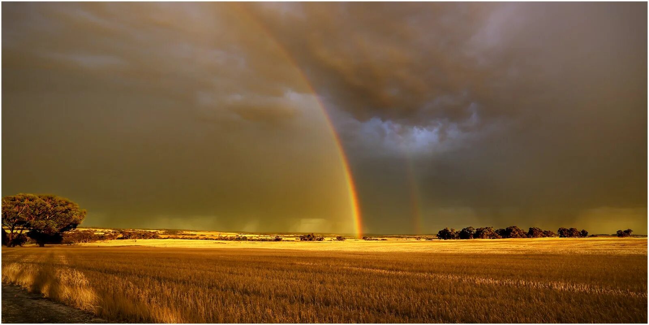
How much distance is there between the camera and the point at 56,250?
61.5 metres

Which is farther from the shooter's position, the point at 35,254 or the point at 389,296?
the point at 35,254

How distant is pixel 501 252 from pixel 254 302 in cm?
4678

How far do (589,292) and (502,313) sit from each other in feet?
21.3

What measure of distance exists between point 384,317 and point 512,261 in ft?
91.0

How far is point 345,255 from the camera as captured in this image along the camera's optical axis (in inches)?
1855

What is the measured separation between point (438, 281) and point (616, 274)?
12.0m

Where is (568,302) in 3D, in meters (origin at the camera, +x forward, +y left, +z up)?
(13.73, -9.08, -5.18)

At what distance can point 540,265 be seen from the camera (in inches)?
1159

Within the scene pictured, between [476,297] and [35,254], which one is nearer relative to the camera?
[476,297]

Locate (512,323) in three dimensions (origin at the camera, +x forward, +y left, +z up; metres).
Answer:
(10.80, -5.50, -4.70)

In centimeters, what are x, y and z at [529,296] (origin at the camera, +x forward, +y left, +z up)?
(1480, -822, -536)

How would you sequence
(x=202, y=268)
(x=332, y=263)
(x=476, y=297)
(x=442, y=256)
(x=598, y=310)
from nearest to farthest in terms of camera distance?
(x=598, y=310) < (x=476, y=297) < (x=202, y=268) < (x=332, y=263) < (x=442, y=256)

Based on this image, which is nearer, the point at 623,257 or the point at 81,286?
the point at 81,286

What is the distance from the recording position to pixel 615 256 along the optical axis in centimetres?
3841

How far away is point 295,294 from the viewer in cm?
1523

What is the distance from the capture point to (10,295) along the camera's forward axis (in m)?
15.6

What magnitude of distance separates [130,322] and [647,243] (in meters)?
83.6

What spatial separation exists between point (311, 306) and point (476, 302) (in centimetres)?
582

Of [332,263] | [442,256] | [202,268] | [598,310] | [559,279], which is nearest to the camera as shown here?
[598,310]

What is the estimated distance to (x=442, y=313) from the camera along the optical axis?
11828 millimetres

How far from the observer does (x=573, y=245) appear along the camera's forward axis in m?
65.9

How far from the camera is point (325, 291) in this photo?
51.6ft
